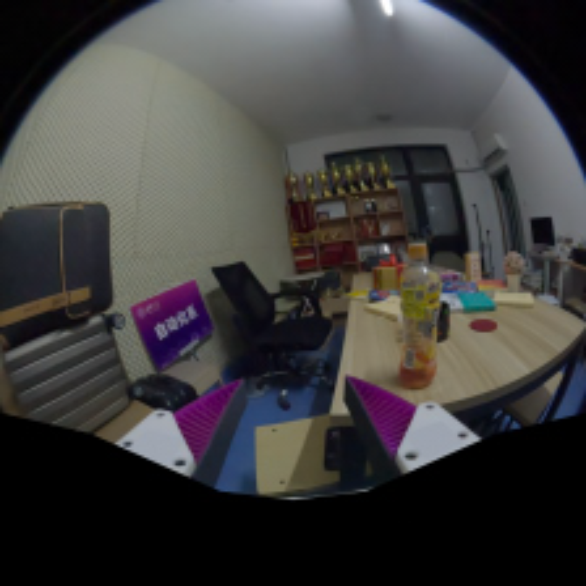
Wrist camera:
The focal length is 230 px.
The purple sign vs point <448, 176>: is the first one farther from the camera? No.
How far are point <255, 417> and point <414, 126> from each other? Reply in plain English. From point <255, 417> to point <414, 126> it is 14.9 feet.
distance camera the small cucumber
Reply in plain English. I can't find the small cucumber in this picture.
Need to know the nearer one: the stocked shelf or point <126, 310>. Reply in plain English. Of the stocked shelf and point <126, 310>, the camera is closer to point <126, 310>.
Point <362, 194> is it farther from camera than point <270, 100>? Yes.
